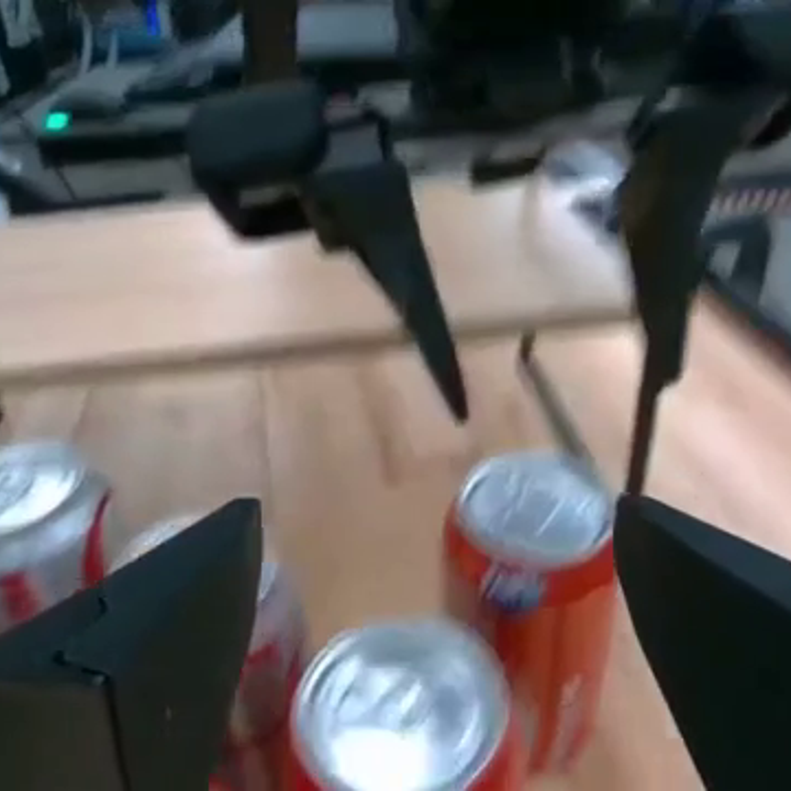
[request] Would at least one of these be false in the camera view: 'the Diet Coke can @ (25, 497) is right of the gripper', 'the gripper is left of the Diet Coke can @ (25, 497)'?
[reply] Yes.
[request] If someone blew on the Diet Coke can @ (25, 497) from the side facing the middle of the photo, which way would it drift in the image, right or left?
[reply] Left.
